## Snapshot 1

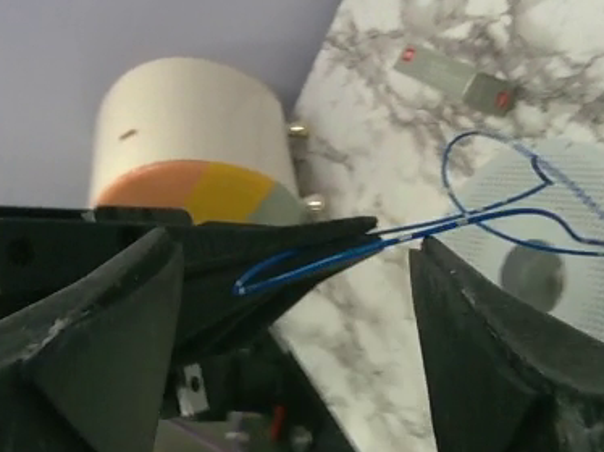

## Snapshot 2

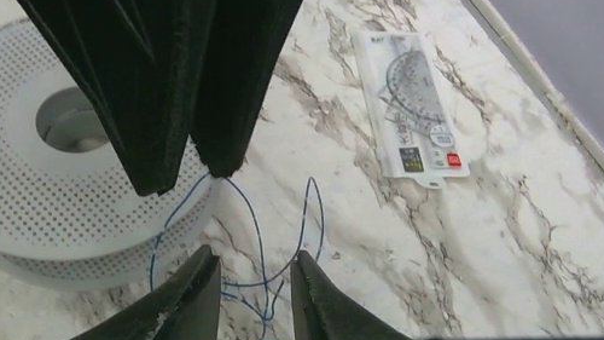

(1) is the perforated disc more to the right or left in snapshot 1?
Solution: Right
